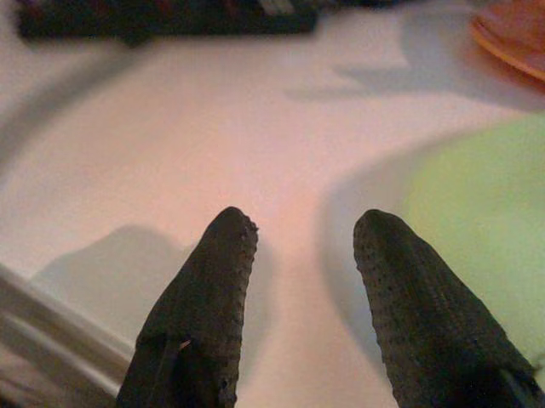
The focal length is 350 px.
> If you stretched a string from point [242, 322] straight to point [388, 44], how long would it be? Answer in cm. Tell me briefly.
Straight-line distance, point [242, 322] to point [388, 44]: 30.9 cm.
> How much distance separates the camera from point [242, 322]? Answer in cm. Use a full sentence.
The range from the camera to point [242, 322] is 7.5 cm.
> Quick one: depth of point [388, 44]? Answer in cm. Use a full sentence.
The estimated depth of point [388, 44] from the camera is 30.7 cm.
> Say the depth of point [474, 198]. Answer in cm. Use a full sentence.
From the lens, point [474, 198] is about 17.0 cm away.
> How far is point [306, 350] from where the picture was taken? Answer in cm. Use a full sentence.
Along the camera's viewing axis, point [306, 350] is 13.0 cm out.
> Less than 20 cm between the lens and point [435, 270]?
yep
